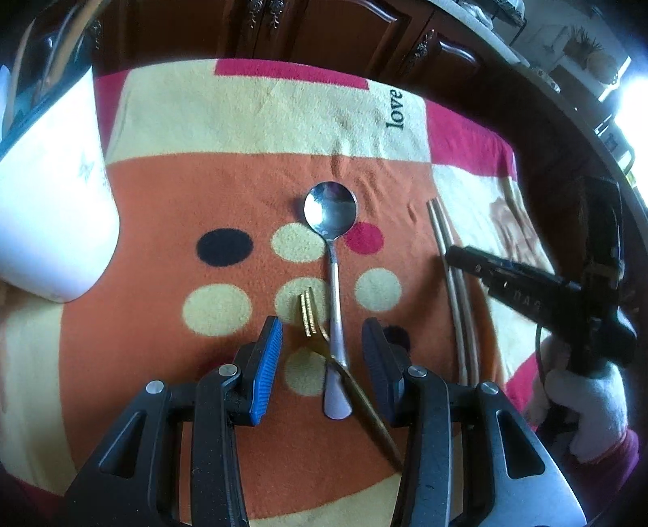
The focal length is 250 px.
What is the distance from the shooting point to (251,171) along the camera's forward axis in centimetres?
18.3

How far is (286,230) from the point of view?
0.556 ft

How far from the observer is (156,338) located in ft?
0.376

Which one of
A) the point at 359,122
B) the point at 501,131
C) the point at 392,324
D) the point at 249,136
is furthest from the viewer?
the point at 501,131

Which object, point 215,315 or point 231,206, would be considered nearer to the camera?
point 215,315

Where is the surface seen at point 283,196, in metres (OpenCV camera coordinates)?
(-0.028, -0.052, 0.181)

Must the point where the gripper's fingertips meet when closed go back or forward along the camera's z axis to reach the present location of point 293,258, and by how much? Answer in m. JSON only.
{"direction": "forward", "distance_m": 0.031}

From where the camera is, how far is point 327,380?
0.436 ft

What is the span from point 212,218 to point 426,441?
16.7cm

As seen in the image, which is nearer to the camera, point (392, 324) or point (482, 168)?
point (392, 324)

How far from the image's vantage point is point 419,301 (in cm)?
17.7

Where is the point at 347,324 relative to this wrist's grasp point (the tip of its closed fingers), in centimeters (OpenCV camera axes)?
(1.7, 0.2, 2.3)

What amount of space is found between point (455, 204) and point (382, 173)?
9.9 cm

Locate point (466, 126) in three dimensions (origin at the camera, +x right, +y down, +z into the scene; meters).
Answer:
(0.215, -0.205, 0.278)

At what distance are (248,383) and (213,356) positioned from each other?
0.203 feet

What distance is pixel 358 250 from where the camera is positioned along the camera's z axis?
181mm

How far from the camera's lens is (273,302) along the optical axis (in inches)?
5.74

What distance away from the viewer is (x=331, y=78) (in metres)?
0.205

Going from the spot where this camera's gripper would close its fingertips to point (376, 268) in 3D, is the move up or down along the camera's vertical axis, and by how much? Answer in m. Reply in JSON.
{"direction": "up", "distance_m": 0.033}

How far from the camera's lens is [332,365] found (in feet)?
0.451

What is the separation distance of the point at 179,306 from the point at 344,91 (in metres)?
0.244

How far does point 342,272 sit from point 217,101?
0.606 ft

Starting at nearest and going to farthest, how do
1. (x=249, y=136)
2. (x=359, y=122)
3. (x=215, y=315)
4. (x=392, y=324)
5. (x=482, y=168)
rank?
(x=215, y=315) < (x=392, y=324) < (x=249, y=136) < (x=359, y=122) < (x=482, y=168)

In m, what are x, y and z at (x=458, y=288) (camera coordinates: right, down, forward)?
(0.121, 0.020, 0.195)

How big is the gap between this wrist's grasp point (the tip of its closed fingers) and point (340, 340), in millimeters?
23

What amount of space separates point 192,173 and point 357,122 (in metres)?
0.166

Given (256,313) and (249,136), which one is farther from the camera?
(249,136)
